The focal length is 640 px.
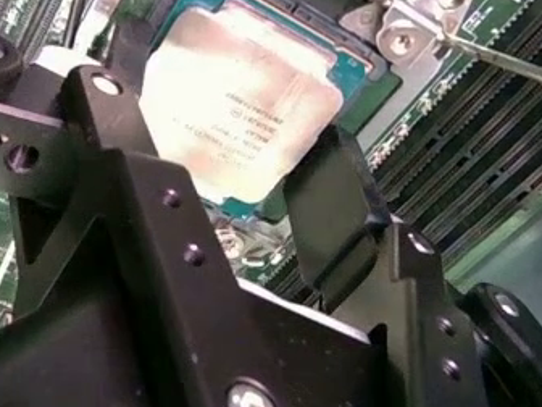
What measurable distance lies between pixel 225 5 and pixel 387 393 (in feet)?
0.269

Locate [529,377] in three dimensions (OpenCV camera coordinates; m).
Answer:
(0.041, 0.028, 0.113)

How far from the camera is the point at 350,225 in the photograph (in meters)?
0.135

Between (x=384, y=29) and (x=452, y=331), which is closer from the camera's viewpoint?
(x=452, y=331)

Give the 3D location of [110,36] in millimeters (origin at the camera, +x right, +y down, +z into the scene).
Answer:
(-36, -38, 139)

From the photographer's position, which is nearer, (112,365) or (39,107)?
(112,365)

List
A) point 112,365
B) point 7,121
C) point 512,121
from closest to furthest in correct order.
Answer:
point 112,365, point 7,121, point 512,121

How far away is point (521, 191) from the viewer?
6.93 inches

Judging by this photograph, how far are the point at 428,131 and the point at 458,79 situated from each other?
0.048 ft

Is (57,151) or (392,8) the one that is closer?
(57,151)

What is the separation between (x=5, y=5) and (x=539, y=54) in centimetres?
12.0

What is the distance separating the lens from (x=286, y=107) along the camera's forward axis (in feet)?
0.479

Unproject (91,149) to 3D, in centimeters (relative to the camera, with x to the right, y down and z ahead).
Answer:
(-2.8, -0.8, 9.7)

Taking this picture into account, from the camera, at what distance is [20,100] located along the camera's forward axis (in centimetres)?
10.2

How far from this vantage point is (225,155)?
0.153 meters

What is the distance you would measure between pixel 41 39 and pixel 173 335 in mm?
95

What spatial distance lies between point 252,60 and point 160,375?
0.086m

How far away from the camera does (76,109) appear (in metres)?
0.104

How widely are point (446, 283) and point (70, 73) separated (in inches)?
3.08

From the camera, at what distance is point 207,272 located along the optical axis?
8.0cm

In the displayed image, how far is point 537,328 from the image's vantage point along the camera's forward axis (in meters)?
0.127

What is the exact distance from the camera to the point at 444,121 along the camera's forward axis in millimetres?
161

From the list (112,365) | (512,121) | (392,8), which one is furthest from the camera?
(512,121)
